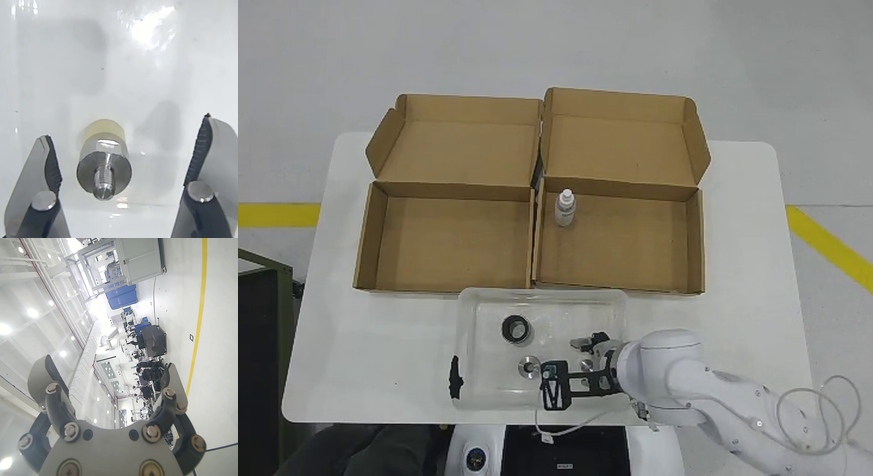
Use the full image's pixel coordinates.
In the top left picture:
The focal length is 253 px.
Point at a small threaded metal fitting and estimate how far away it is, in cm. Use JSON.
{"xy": [103, 172], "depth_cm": 11.0}
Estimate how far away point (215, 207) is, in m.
0.083
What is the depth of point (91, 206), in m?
0.174
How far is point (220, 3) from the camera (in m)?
0.132
